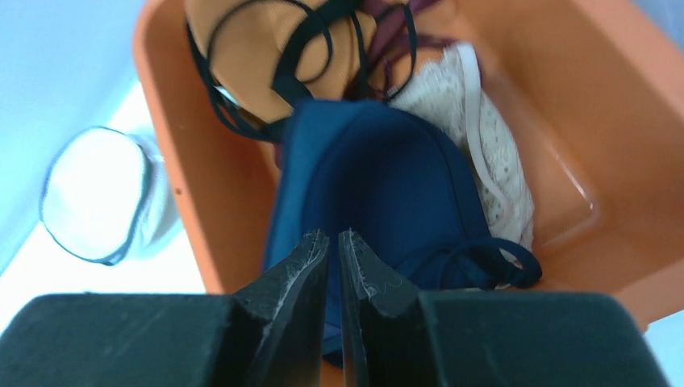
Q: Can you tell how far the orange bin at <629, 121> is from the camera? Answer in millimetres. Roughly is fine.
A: 170
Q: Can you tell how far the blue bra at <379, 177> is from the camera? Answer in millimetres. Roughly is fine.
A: 212
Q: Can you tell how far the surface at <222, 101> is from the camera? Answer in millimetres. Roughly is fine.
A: 262
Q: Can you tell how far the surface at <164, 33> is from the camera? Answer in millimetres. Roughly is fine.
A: 318
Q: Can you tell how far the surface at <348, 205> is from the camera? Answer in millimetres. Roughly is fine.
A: 205
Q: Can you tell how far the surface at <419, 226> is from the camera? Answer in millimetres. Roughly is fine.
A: 218
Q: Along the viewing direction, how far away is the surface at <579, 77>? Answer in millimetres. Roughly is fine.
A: 190
